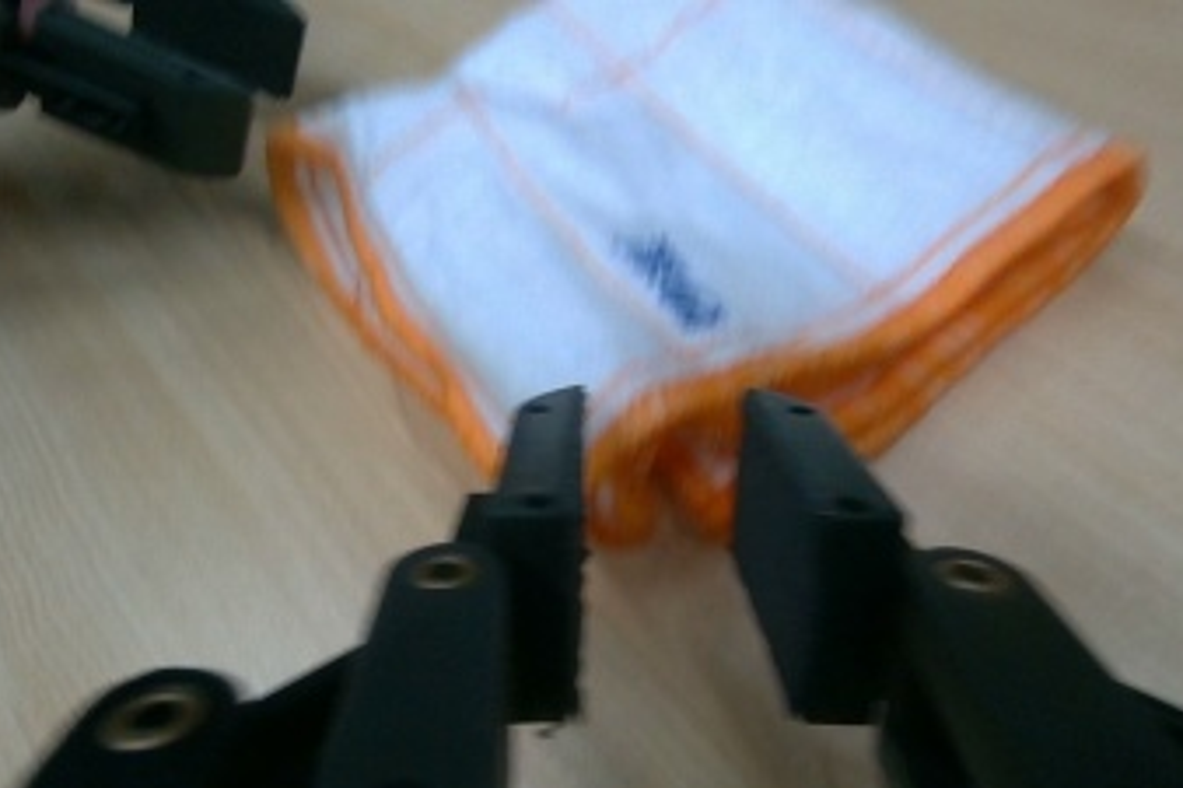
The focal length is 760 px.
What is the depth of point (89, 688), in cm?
14.8
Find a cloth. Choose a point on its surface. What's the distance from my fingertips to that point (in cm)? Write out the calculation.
Where the fingertips would meet: at (646, 478), depth ≈ 11.2 cm
Cloth: at (708, 201), depth ≈ 15.9 cm
Ahead = object depth - fingertip depth = 15.9 - 11.2 = 4.7 cm
Right of the fingertips ≈ 1.7 cm
Down from the fingertips ≈ -5.5 cm
Straight-line distance = √(ahead² + right² + down²) = √(4.7² + 1.7² + (-5.5)²) = 7.4 cm
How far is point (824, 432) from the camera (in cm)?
8.7
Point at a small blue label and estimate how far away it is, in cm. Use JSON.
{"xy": [656, 271], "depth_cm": 13.9}
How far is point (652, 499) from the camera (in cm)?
14.3
